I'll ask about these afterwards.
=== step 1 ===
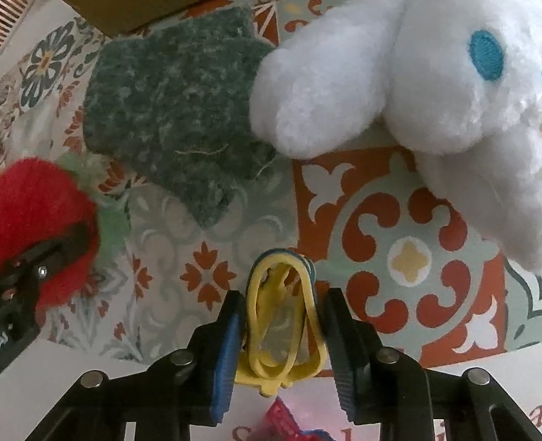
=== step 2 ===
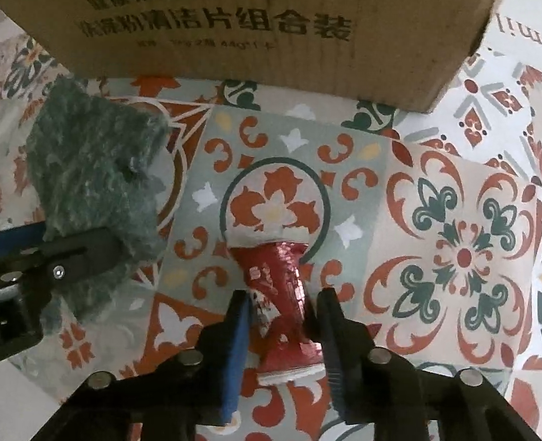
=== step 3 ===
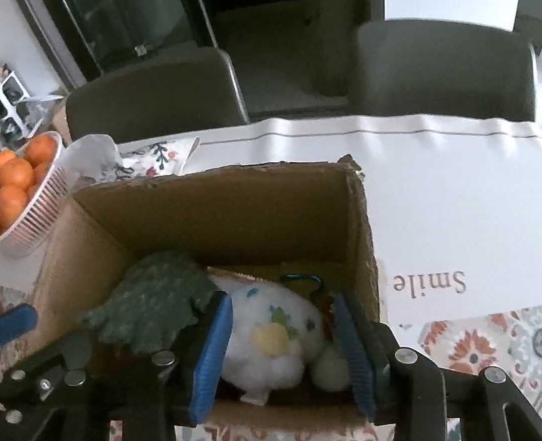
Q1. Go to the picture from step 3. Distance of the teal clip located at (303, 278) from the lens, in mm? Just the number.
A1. 293

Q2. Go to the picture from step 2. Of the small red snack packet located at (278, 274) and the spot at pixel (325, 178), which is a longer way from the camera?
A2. spot at pixel (325, 178)

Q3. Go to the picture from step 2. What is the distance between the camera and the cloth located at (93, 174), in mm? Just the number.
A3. 120

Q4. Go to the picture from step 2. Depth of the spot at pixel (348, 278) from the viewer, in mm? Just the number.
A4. 129

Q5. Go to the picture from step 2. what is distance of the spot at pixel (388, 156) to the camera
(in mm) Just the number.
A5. 137

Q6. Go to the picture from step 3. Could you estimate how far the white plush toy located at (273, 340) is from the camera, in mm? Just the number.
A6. 197

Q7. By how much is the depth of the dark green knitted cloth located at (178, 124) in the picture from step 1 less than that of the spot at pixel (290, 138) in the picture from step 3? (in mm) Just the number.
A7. 312

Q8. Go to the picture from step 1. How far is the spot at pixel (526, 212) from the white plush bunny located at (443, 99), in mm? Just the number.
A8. 40

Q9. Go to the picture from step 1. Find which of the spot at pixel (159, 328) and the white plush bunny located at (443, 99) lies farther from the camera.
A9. spot at pixel (159, 328)

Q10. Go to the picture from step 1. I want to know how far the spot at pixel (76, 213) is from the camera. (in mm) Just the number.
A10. 122

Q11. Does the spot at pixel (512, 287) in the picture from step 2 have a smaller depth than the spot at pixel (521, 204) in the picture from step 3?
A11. yep

